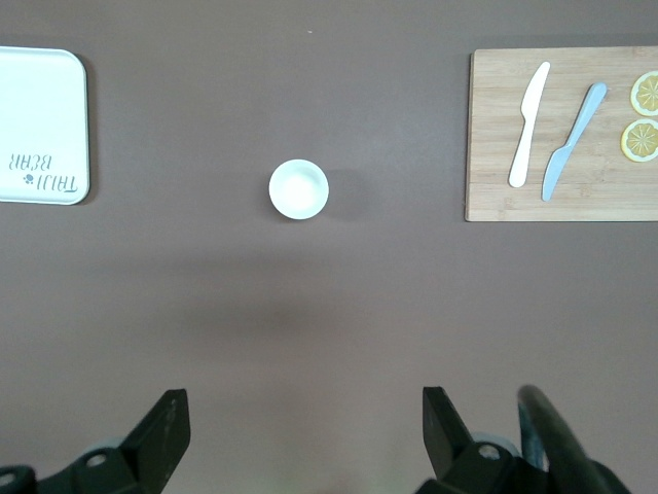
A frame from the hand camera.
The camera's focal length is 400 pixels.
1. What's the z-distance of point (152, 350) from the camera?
Estimated at 24.8 in.
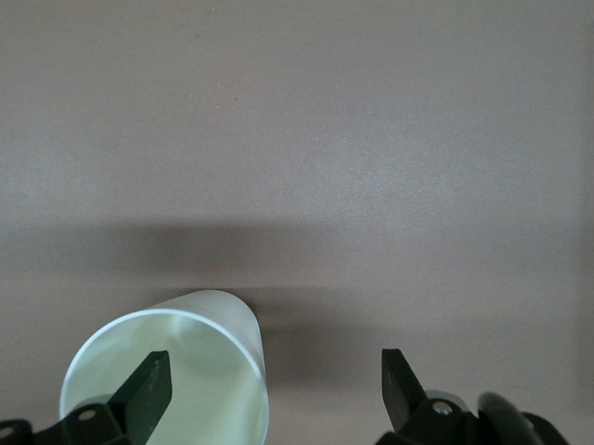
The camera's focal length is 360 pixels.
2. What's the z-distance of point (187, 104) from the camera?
Estimated at 8.2 in.
